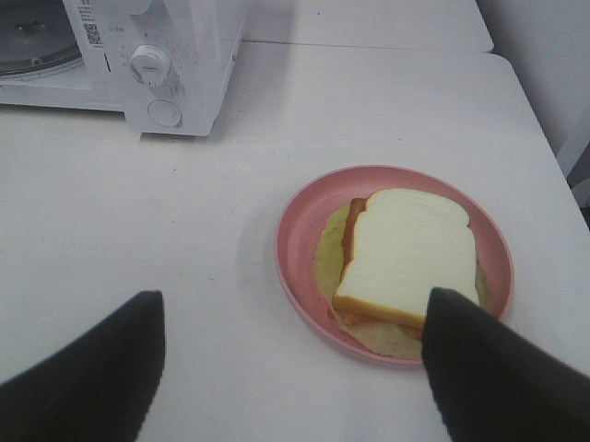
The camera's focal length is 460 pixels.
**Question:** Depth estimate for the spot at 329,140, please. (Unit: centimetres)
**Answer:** It's 55.0 cm away.

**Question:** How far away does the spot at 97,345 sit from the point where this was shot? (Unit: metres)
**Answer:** The camera is 0.087 m from the spot at 97,345.

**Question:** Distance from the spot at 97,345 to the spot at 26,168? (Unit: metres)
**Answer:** Roughly 0.498 m in a straight line.

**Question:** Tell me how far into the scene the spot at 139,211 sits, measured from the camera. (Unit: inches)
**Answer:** Close to 18.5 in.

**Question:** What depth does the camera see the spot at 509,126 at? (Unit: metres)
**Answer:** Looks like 0.575 m.

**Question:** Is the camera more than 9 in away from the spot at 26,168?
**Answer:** yep

